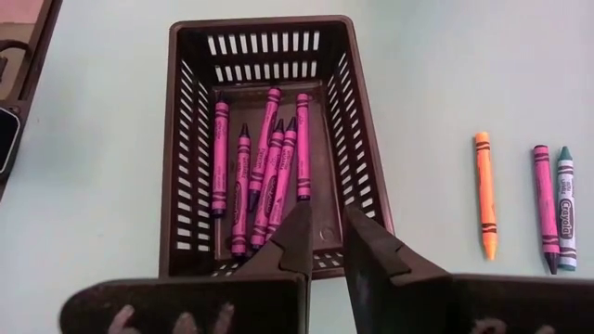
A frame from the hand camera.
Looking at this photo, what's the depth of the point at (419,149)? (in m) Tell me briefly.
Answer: Maybe 0.225 m.
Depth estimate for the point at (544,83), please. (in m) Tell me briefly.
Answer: It's roughly 0.250 m from the lens.
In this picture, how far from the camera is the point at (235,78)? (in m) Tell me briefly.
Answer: Estimated at 0.223 m.
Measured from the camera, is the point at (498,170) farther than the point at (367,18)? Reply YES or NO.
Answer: NO
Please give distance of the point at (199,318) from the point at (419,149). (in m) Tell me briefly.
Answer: I get 0.216 m.
